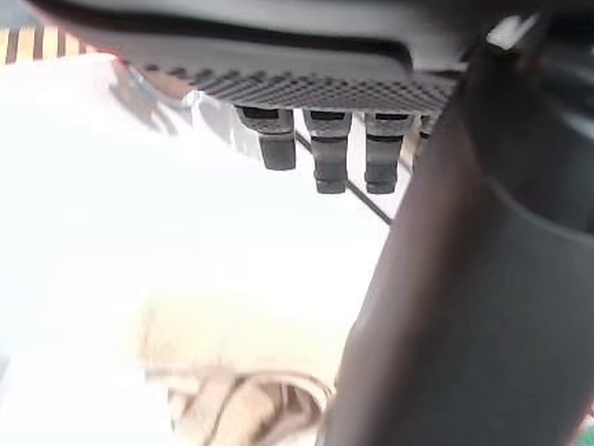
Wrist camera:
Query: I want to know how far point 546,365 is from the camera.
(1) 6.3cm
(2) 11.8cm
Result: (1) 6.3cm
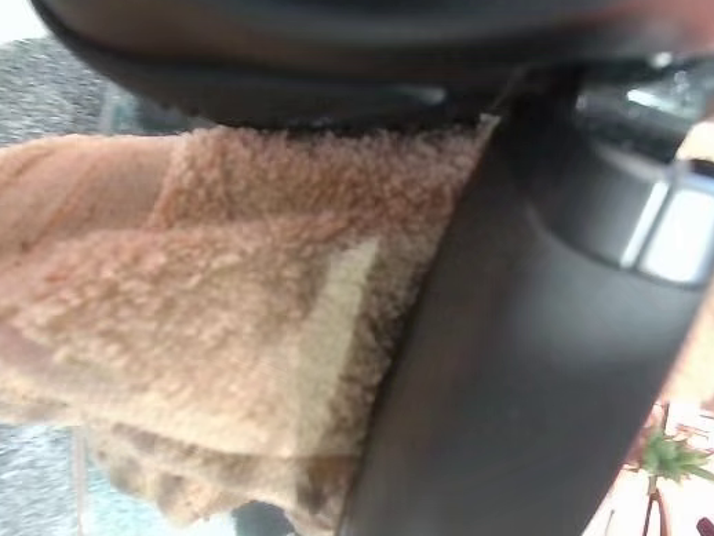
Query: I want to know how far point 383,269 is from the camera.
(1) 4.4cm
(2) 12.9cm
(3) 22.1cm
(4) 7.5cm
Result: (4) 7.5cm
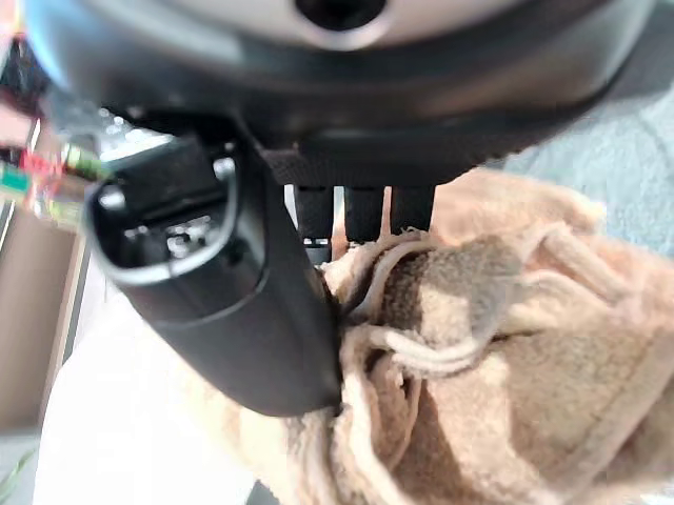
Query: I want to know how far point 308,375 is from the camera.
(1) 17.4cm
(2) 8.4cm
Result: (2) 8.4cm
